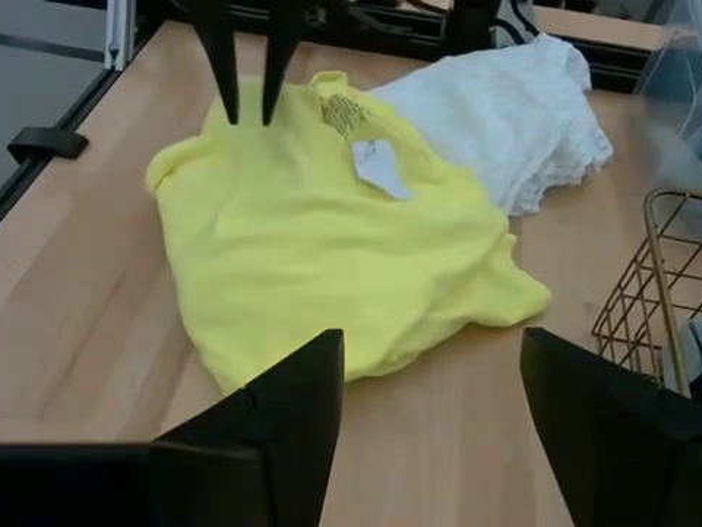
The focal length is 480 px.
Best lateral move for the gripper to line up with the yellow cloth near (306, 255): left.
Looking at the gripper, you'd find the white tag off to the left in this shot.
The way the white tag must go, vertically in the frame, to land at the yellow cloth near (306, 255) is down.
